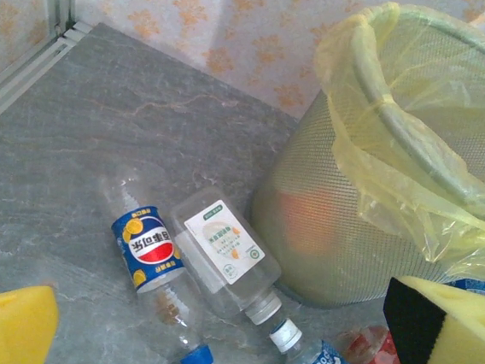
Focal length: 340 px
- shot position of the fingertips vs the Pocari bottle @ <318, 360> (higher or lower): higher
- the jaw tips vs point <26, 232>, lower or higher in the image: lower
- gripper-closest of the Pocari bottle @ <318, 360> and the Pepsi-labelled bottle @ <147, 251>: the Pepsi-labelled bottle
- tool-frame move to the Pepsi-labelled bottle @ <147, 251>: 2.9 inches left, 6.1 inches down, 8.1 inches forward
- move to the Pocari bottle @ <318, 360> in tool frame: 4.0 inches right, 9.9 inches down, 6.1 inches forward
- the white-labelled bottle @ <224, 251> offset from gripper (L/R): 0.2 inches right
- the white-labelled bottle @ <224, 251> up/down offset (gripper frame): 7.0 inches down
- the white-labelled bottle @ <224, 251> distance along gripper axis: 9.3 inches
